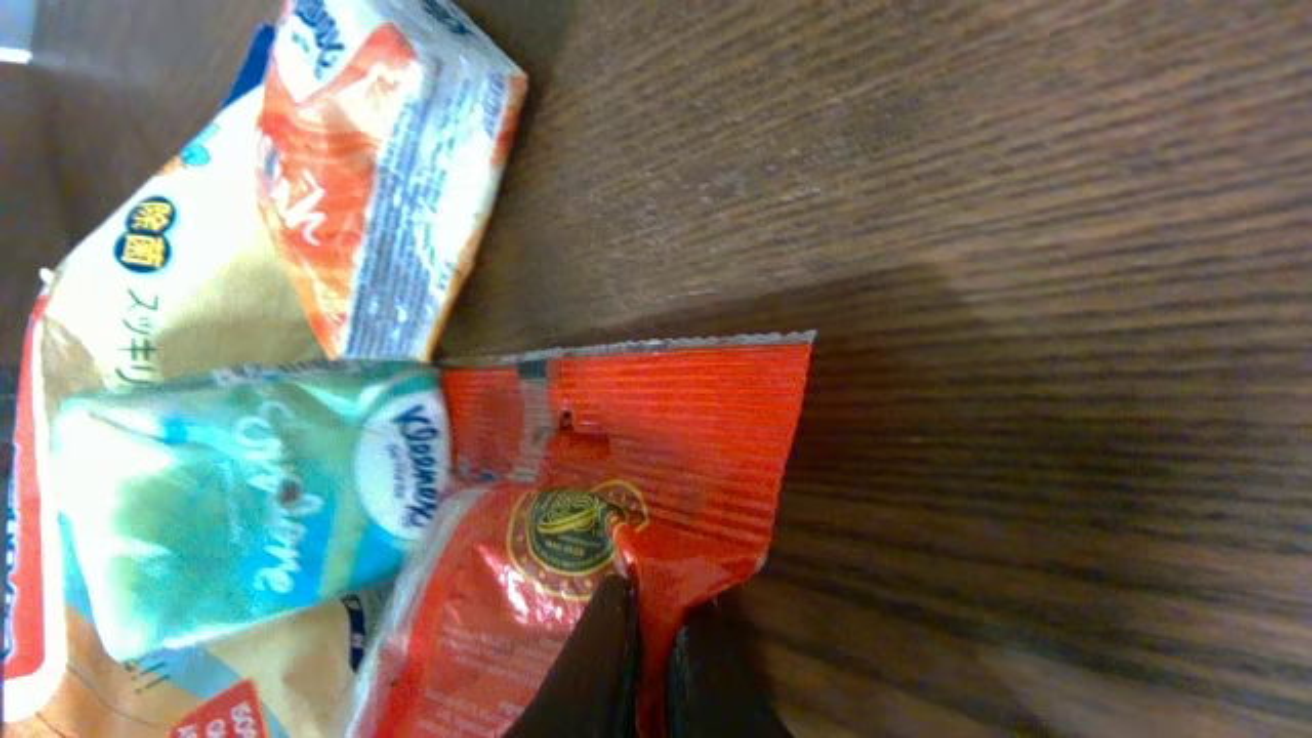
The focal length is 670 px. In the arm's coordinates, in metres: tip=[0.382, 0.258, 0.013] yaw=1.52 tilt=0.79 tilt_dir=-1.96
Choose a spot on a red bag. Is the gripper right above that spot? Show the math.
Red bag: pixel (622, 441)
Spot straight below the gripper: (744, 556)
Gap right in the picture ~ -0.017 m
Gap up in the picture ~ 0.019 m
Picture right, in the arm's axes = (cos(yaw), sin(yaw)) = (cos(1.52), sin(1.52)) = (0.051, 0.999)
Picture up, in the arm's axes = (-sin(yaw), cos(yaw)) = (-0.999, 0.051)
Move = gap right * picture right + gap up * picture up = -0.017 * (0.051, 0.999) + 0.019 * (-0.999, 0.051) = (-0.020, -0.016) m
New position = tip + move = (0.382, 0.258) + (-0.020, -0.016) = (0.362, 0.242) m
Distance to move = sqrt((-0.020)**2 + (-0.016)**2) = 0.026 m
Lined up (within 0.02 m)? 0.026 >= 0.02, so no
